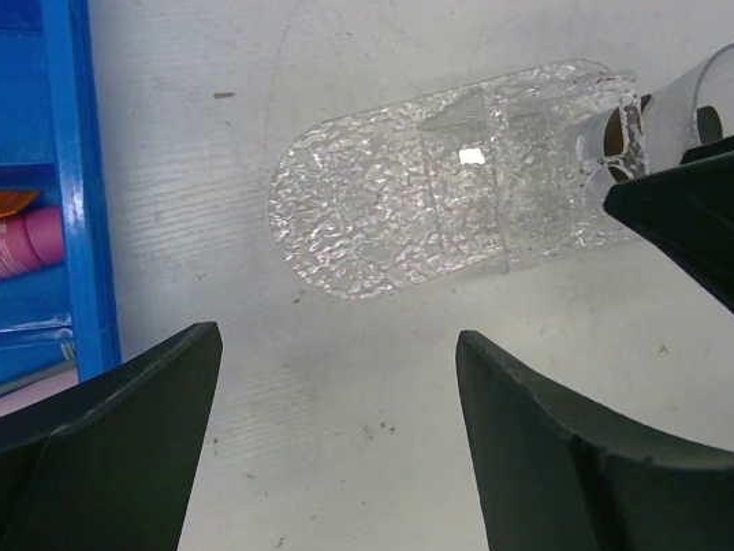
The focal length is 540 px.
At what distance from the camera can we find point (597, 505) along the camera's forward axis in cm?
6.3

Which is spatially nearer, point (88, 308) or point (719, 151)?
point (88, 308)

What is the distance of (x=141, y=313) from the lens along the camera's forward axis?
1.013 feet

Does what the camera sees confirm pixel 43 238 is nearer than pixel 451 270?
Yes

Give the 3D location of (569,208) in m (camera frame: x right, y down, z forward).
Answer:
(0.147, -0.049, 0.394)

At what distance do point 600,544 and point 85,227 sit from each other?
0.732 ft

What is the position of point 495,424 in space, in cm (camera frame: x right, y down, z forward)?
(2.6, 3.0, 10.8)

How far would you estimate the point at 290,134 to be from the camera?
1.093ft

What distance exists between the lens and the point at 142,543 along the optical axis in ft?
0.323

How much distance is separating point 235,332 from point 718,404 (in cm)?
39.4

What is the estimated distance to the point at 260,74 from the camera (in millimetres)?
327

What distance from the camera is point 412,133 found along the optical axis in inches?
14.03

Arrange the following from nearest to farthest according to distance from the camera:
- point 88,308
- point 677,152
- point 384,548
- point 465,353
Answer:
point 465,353
point 88,308
point 677,152
point 384,548

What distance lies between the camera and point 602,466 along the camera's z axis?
2.44 inches

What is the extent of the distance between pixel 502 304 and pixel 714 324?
0.198 meters

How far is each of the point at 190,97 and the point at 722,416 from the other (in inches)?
18.65

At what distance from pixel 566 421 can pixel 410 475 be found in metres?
0.301

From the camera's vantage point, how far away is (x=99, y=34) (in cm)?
29.9

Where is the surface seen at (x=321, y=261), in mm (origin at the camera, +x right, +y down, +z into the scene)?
(-29, -9, 340)

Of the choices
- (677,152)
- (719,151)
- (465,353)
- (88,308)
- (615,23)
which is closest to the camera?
(465,353)

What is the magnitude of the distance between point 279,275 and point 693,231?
0.220 m

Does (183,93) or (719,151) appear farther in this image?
(183,93)

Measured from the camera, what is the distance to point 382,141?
0.350 meters
